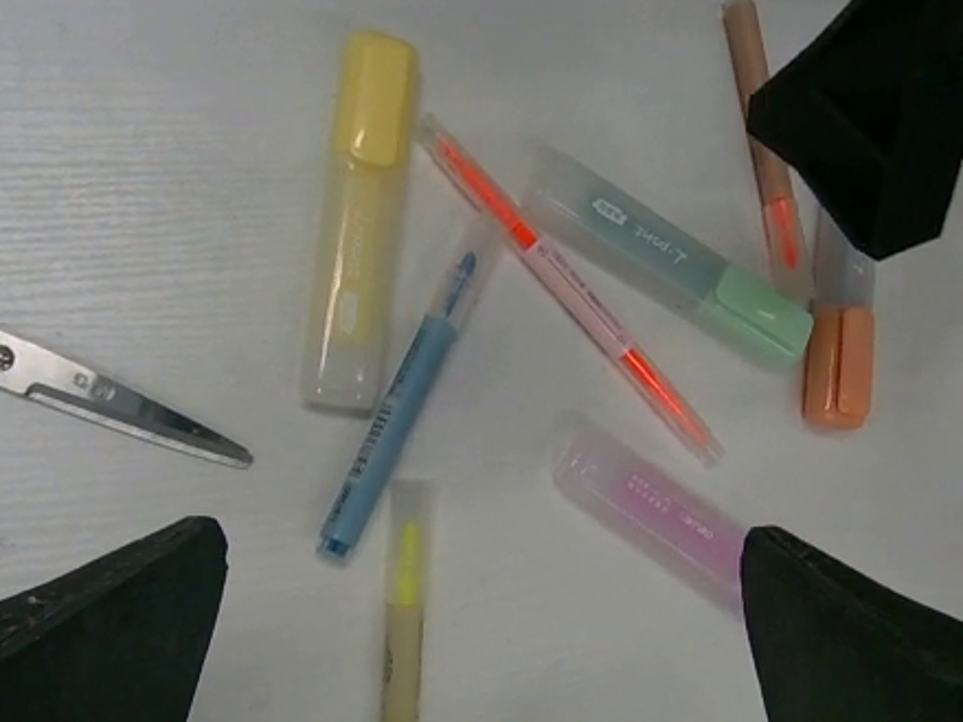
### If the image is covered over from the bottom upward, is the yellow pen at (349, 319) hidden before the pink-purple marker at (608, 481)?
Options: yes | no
no

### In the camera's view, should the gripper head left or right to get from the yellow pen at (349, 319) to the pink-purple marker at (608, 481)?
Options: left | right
right

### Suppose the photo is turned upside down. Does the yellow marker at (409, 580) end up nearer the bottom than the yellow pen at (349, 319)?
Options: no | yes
no

